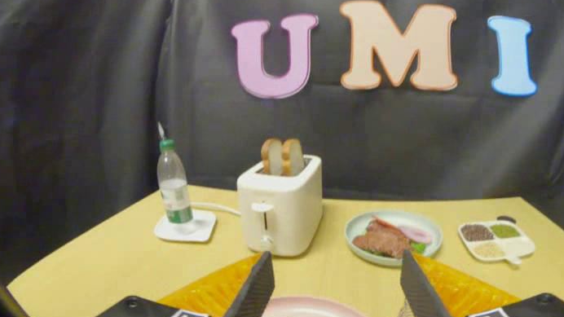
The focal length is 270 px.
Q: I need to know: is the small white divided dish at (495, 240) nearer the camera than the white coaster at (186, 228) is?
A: Yes
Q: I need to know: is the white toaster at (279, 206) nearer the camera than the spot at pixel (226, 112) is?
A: Yes
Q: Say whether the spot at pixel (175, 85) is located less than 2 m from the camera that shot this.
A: Yes
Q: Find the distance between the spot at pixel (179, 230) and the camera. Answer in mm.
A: ~573 mm
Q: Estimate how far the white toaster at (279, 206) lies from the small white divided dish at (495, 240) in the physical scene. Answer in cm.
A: ~45.0 cm
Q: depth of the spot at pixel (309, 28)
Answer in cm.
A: ~72.2 cm
